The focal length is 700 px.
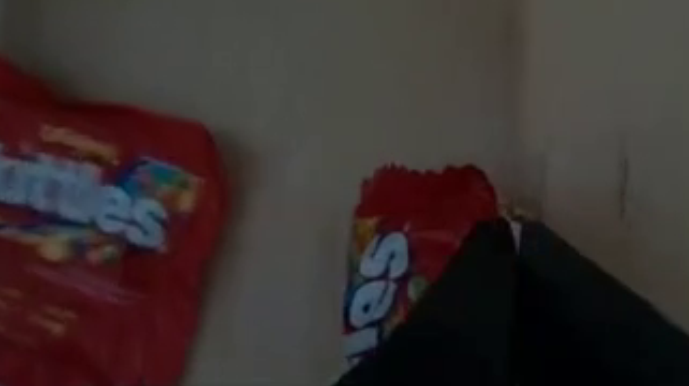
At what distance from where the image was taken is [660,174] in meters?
0.13

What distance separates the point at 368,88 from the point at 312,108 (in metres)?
0.01

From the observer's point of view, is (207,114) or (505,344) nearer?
(505,344)

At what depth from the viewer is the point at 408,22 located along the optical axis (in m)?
0.15

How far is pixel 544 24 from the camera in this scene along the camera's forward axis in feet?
0.47

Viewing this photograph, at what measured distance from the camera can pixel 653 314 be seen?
0.232 ft

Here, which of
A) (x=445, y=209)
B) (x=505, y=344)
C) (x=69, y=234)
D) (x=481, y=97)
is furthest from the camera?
(x=69, y=234)

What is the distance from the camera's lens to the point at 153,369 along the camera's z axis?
0.17m

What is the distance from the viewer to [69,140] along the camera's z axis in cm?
17.0

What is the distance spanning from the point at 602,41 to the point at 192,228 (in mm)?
98

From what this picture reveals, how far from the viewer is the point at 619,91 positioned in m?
0.14

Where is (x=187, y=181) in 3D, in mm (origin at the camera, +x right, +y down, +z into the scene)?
(-34, -3, 164)

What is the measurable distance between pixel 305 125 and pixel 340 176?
1.5cm

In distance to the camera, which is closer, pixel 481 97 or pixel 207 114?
pixel 481 97

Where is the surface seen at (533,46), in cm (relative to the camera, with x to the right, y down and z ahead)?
(4.0, -3.1, 14.2)

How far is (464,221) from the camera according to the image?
0.12 metres

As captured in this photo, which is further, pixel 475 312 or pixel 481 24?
pixel 481 24

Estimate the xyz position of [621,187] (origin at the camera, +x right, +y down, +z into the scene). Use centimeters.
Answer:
(5.6, -0.1, 13.5)

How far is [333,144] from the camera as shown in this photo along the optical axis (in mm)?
157

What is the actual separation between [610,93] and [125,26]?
11.8 cm

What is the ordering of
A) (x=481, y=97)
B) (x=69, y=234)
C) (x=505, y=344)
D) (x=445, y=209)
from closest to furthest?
(x=505, y=344) → (x=445, y=209) → (x=481, y=97) → (x=69, y=234)

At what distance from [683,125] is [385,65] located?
0.07 meters

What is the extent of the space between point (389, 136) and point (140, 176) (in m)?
0.06
